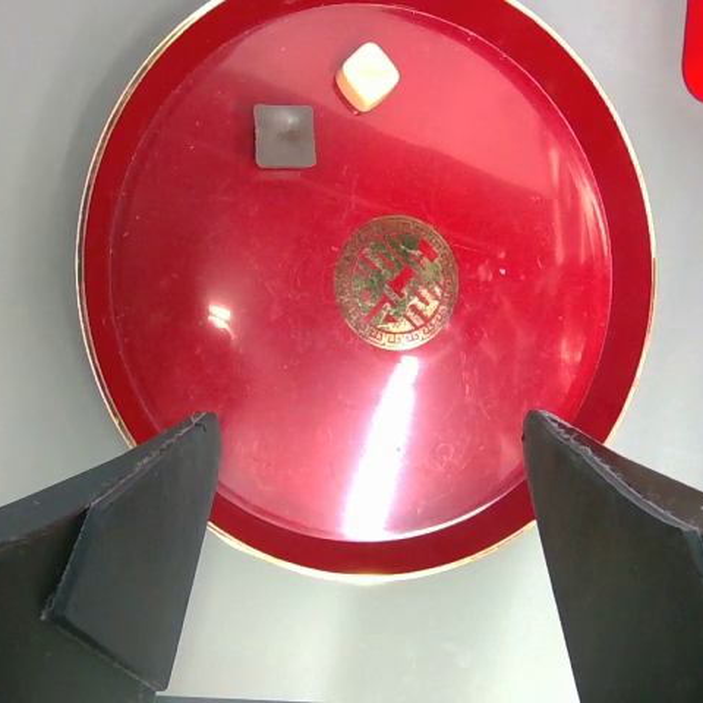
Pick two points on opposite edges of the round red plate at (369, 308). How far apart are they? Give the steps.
Actual size ≈ 30.0 cm
Opposite edges: (81, 287), (652, 287)
Size in pixels = 652 - 81 = 571 px
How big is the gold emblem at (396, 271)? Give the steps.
Actual size ≈ 7.0 cm
Opposite edges: (396, 216), (396, 349)
Size in pixels = 349 - 216 = 133 px
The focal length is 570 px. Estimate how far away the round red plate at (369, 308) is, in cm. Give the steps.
Depth = focal length · actual size / size in pixels = 570 · 30.0 / 571 = 29.9 cm
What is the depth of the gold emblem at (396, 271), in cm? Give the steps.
Depth = focal length · actual size / size in pixels = 570 · 7.0 / 133 = 30.0 cm
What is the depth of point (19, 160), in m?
0.25
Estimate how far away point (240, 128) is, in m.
0.27
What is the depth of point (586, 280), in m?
0.34
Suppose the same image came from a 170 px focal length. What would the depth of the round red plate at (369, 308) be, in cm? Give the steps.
Depth = focal length · actual size / size in pixels = 170 · 30.0 / 571 = 8.9 cm
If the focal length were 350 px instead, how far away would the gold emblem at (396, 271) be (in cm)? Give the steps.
Depth = focal length · actual size / size in pixels = 350 · 7.0 / 133 = 18.4 cm
